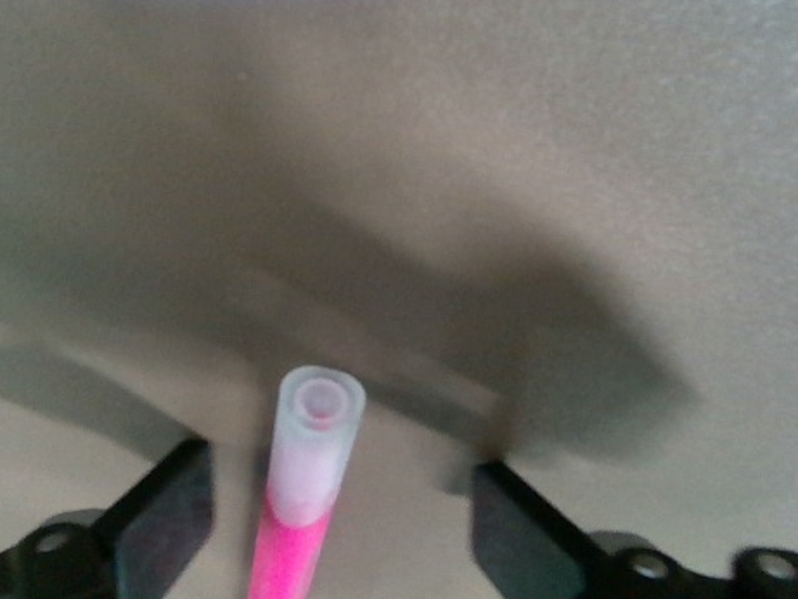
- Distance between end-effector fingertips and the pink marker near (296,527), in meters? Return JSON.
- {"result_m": 0.025}
